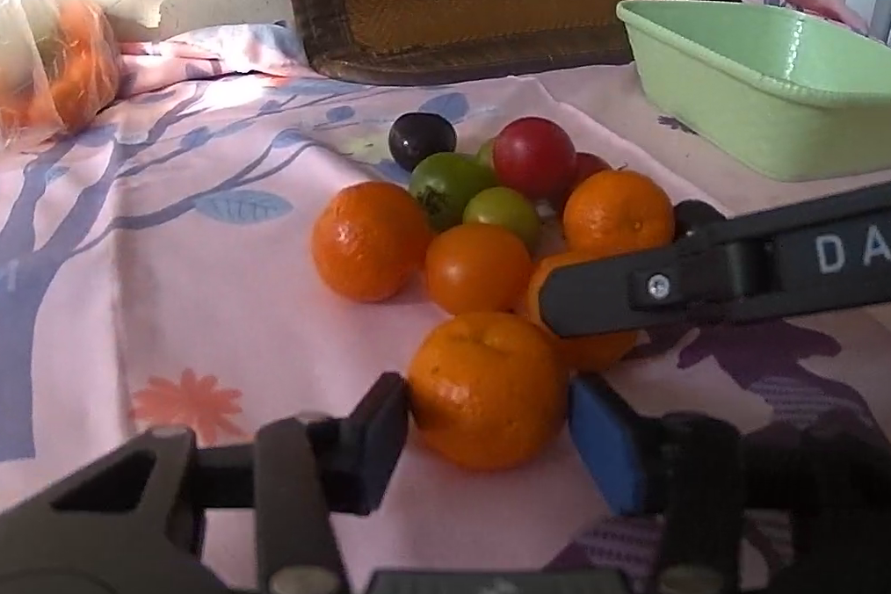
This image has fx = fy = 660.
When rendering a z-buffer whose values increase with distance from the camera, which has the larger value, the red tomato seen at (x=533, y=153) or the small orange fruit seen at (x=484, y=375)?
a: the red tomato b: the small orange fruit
a
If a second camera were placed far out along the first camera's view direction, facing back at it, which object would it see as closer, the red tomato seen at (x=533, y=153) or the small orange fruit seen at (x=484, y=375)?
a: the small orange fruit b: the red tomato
b
